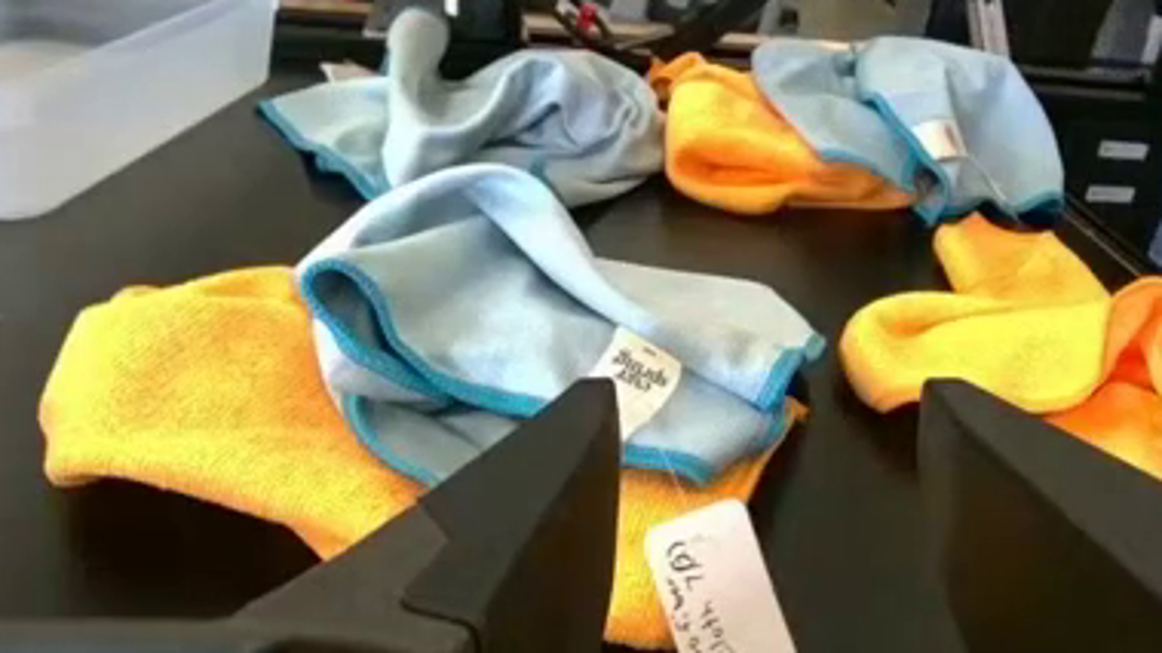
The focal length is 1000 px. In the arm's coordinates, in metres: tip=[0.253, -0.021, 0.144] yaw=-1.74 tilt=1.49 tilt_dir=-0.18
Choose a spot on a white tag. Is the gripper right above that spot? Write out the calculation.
White tag: at (722, 608)
Where the gripper would land: below the picture
Error right in the picture ≈ 0.018 m
Error up in the picture ≈ 0.115 m
Picture right, in the arm's axes = (cos(yaw), sin(yaw)) = (cos(-1.74), sin(-1.74)) = (-0.168, -0.986)
Picture up, in the arm's axes = (-sin(yaw), cos(yaw)) = (0.986, -0.168)
Move = error right * picture right + error up * picture up = 0.018 * (-0.168, -0.986) + 0.115 * (0.986, -0.168) = (0.110, -0.037) m
New position = tip + move = (0.253, -0.021) + (0.110, -0.037) = (0.363, -0.058) m
Distance to move = sqrt(0.110^2 + (-0.037)^2) = 0.116 m
Lined up (within 0.02 m)? 0.116 >= 0.02, so no
